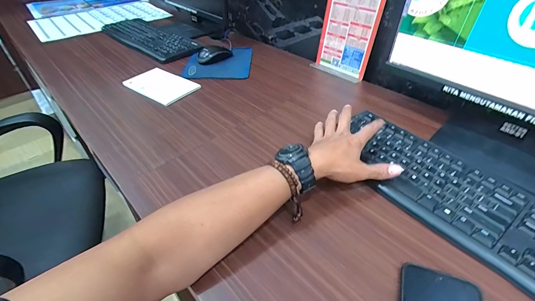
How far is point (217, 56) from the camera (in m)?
0.76
